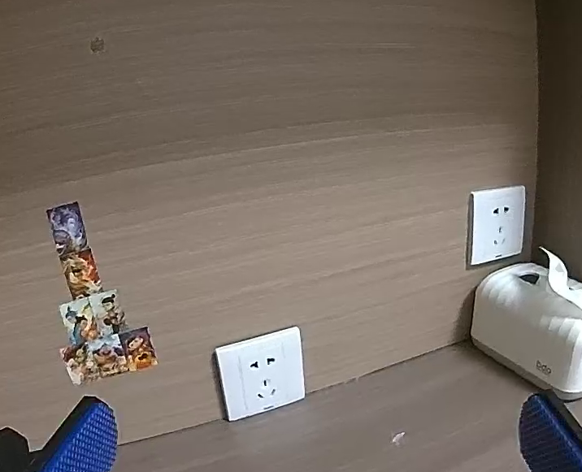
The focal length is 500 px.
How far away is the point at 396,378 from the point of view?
20.70 inches

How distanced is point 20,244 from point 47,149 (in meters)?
0.081

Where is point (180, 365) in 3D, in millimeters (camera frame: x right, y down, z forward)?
(-105, 120, 450)

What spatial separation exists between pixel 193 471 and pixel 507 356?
35.1 centimetres

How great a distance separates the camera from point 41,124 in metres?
0.352

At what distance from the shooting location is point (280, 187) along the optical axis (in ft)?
1.447

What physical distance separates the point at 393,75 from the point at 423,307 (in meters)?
0.253

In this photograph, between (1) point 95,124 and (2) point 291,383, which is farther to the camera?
(2) point 291,383

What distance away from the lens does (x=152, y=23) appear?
0.363 meters

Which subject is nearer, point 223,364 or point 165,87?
point 165,87

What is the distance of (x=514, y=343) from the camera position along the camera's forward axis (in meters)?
0.490

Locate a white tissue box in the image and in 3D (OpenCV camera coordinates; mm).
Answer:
[549, 331], at (257, 93, 443)

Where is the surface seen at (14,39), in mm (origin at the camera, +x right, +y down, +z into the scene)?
(-216, -155, 325)

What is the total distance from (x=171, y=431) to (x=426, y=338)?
0.303m

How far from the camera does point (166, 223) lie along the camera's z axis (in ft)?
1.350

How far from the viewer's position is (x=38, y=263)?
1.243 feet

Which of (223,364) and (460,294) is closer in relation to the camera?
(223,364)

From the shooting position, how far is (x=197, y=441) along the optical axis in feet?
1.483
